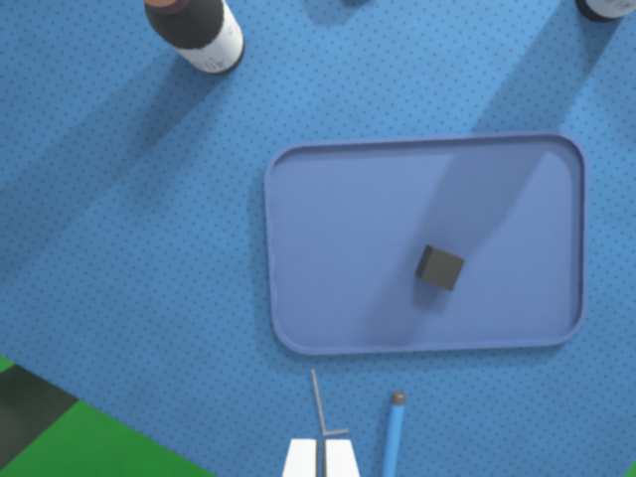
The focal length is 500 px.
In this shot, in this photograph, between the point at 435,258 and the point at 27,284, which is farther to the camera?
the point at 27,284

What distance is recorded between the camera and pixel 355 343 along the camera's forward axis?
0.43 m

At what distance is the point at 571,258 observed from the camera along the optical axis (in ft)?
1.39

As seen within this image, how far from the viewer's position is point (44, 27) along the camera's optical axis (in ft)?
1.35

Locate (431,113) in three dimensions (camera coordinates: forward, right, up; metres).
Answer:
(0.414, 0.093, 0.102)

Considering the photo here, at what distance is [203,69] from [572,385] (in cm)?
40.7

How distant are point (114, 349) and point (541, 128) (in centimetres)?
40.7

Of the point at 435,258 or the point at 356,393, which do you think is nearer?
the point at 435,258

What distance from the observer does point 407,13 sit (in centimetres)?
40.5

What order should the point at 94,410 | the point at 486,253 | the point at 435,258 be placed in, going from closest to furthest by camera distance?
the point at 435,258 < the point at 486,253 < the point at 94,410

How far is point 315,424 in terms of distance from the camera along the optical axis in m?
0.45

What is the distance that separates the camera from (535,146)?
16.24 inches

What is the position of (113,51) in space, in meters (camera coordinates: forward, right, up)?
(0.412, -0.167, 0.153)

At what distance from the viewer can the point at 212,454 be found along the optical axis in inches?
17.81

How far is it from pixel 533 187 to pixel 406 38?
0.16 metres

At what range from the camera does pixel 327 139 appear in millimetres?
418

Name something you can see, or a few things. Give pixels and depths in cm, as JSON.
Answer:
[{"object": "tray", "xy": [442, 199], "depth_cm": 41.9}, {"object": "marker", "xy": [393, 433], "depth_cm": 43.5}, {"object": "bottle", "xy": [199, 32], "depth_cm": 30.8}, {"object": "cube", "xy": [439, 267], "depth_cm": 39.8}, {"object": "hex key", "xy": [320, 408], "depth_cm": 44.3}]

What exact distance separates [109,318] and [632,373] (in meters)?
0.46
